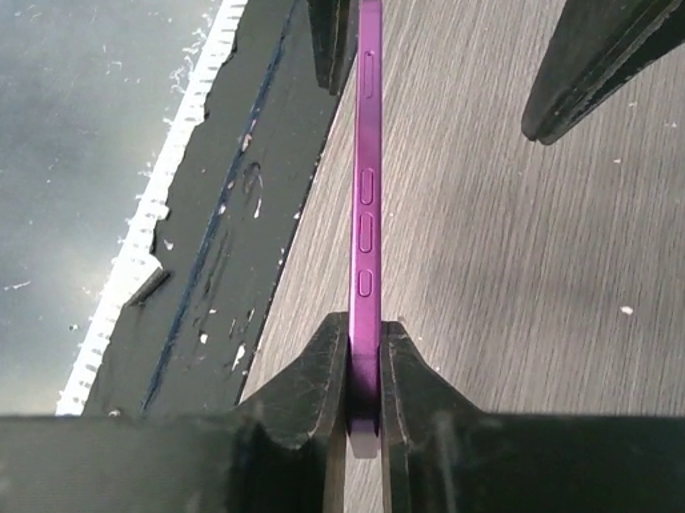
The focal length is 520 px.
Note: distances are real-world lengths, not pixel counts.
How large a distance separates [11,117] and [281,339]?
34.0 cm

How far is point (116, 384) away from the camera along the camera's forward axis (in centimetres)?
33.5

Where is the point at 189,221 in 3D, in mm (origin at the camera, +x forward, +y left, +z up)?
(355, 101, 23)

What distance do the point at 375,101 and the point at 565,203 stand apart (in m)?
0.16

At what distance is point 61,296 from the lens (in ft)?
1.24

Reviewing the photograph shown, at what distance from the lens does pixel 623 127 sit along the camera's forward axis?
0.891 feet

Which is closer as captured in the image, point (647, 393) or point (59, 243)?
point (647, 393)

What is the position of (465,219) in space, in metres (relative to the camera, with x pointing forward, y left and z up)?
(0.287, -0.069, 0.021)

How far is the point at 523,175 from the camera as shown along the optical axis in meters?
0.28

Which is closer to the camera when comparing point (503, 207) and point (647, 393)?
point (647, 393)

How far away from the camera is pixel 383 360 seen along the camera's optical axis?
0.11 metres

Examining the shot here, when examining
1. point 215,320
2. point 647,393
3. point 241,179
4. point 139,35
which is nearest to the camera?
point 647,393

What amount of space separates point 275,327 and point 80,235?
180 mm

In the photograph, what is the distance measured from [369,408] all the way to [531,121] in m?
0.09

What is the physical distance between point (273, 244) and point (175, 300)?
7.4 centimetres

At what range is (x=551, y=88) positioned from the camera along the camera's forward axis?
129mm

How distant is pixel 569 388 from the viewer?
240 mm

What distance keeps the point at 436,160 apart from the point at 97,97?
0.29 m

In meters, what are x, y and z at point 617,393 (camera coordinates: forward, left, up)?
(0.232, -0.128, -0.064)

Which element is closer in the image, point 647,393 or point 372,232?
point 372,232

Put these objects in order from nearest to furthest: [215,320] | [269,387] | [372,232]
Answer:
1. [269,387]
2. [372,232]
3. [215,320]

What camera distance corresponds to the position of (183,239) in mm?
353

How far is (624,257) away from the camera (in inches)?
9.85
